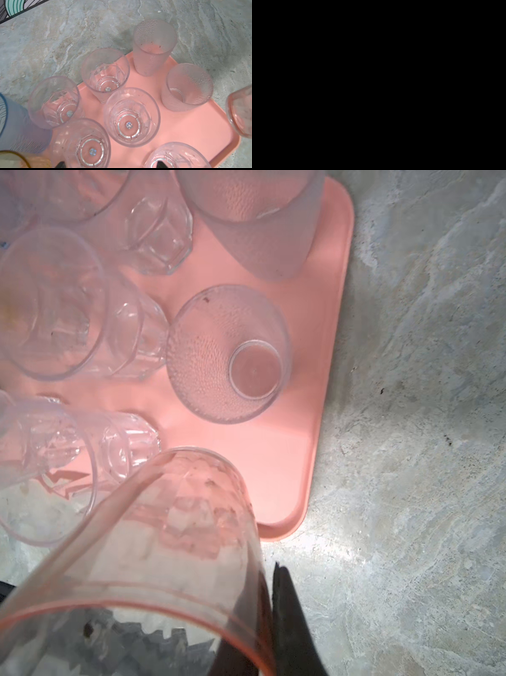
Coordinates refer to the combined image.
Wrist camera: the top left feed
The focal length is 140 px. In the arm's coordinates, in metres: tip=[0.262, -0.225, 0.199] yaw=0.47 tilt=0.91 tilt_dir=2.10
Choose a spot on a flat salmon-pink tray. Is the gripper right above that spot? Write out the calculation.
Flat salmon-pink tray: pixel (196, 126)
Spot straight below the gripper: (118, 159)
Gap right in the image ≈ 0.157 m
Gap up in the image ≈ 0.055 m
Image right, in the arm's axes = (cos(yaw), sin(yaw)) = (cos(0.47), sin(0.47)) = (0.892, 0.453)
Image up, in the arm's axes = (-sin(yaw), cos(yaw)) = (-0.453, 0.892)
Move = gap right × image right + gap up × image up = 0.157 × (0.892, 0.453) + 0.055 × (-0.453, 0.892) = (0.115, 0.120) m
Target = tip + move = (0.262, -0.225) + (0.115, 0.120) = (0.377, -0.105) m
Distance to move = √(0.115² + 0.120²) = 0.166 m
Lined up (within 0.02 m)? 0.166 ≥ 0.02, so no
